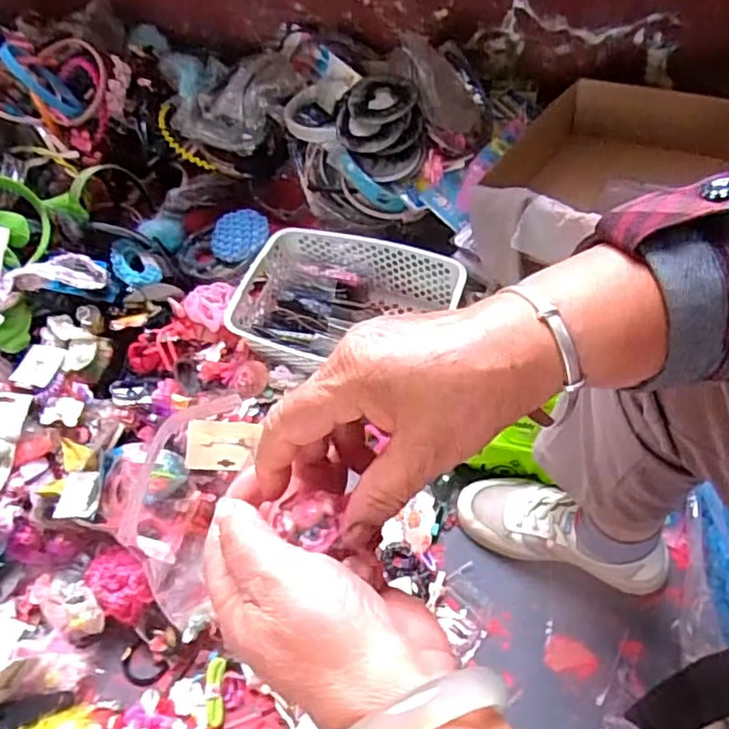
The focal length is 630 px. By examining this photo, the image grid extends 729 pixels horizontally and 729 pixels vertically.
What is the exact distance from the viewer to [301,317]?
90.9cm

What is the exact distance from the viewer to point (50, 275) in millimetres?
872

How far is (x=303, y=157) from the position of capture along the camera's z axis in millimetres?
996

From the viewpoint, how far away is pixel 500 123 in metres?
0.976

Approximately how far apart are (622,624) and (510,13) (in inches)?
36.92

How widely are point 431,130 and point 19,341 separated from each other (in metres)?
0.625

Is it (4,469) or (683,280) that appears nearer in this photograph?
(683,280)

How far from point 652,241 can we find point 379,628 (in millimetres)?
188

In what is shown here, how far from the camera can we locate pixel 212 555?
0.274 metres

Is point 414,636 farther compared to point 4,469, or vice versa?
point 4,469

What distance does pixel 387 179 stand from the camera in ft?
2.899

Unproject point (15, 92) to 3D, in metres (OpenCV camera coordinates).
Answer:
(-0.556, -0.433, 1.065)

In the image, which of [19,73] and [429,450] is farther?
[19,73]

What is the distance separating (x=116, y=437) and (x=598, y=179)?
74.5 cm

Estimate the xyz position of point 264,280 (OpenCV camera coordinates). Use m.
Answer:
(-0.153, -0.129, 1.007)

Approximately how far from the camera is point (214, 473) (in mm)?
779

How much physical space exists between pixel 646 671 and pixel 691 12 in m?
0.962

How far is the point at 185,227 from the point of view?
42.43 inches

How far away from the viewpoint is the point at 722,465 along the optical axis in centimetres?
39.3

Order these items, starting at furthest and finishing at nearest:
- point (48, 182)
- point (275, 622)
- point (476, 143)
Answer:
point (48, 182), point (476, 143), point (275, 622)

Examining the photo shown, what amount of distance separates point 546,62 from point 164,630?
1.046 meters

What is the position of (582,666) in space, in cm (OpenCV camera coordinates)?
(24.0, 33.2, 65.7)

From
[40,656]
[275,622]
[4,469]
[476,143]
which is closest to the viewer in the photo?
[275,622]
